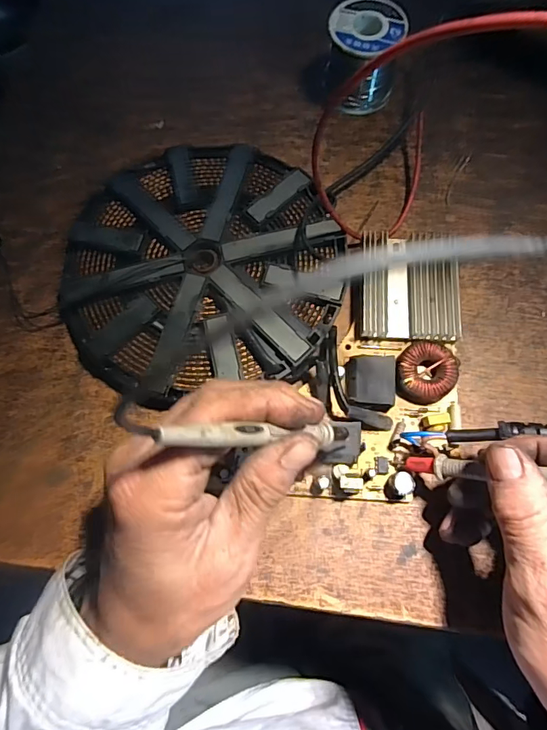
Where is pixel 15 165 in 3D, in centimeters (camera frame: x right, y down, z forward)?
(-18.6, -14.4, 32.6)

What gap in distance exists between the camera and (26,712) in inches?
7.95

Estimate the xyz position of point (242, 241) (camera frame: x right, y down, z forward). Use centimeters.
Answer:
(-2.1, -8.0, 29.4)

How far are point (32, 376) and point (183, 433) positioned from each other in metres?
0.185

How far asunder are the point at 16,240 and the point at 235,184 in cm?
15.7

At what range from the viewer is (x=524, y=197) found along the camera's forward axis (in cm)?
31.8

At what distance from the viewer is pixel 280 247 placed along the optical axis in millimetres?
293

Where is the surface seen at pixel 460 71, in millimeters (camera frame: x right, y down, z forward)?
(148, -233, 359)

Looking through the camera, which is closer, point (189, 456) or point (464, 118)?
point (189, 456)

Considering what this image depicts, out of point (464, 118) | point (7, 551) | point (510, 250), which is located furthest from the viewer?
point (464, 118)

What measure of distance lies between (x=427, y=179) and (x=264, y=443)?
0.243 meters

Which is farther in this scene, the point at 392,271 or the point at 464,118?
the point at 464,118

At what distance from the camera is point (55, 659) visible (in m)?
0.200

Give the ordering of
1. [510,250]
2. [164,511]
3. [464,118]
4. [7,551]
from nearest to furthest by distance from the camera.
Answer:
[164,511], [7,551], [510,250], [464,118]

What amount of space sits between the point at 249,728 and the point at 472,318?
40.6cm

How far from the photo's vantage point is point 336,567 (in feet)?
0.839

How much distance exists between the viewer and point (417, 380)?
0.878 feet

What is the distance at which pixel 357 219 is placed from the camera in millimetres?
316

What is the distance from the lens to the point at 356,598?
0.251 m

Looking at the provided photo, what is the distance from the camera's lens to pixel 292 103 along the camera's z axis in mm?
344

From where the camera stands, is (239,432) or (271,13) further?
(271,13)

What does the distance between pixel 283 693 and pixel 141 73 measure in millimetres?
561

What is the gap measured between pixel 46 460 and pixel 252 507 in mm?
159
